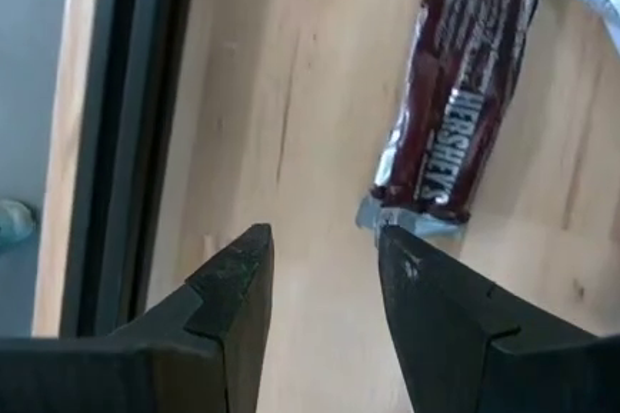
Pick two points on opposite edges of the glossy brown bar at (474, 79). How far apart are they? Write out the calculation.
True size ≈ 2.7 cm
Opposite edges: (409, 61), (513, 90)
Size in the image = √((513 − 409)² + (90 − 61)²) = 108 px
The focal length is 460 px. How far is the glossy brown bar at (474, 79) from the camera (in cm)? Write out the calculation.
Depth = focal length × true size ÷ size in the image = 460 × 2.7 ÷ 108 = 11.5 cm
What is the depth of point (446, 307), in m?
0.071
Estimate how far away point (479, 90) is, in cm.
11.7
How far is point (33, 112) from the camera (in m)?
1.148
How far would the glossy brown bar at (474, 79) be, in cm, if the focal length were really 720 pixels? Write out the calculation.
Depth = focal length × true size ÷ size in the image = 720 × 2.7 ÷ 108 = 18.0 cm
